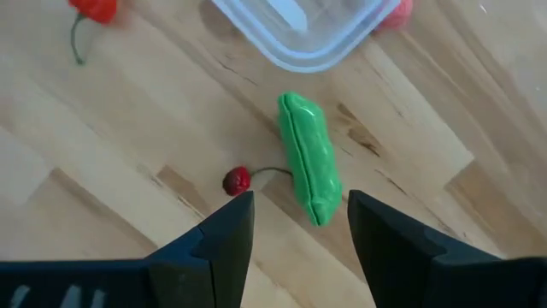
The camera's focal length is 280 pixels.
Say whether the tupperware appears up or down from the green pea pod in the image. Up.
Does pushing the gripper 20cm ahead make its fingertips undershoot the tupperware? No.
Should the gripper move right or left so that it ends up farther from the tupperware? Left.
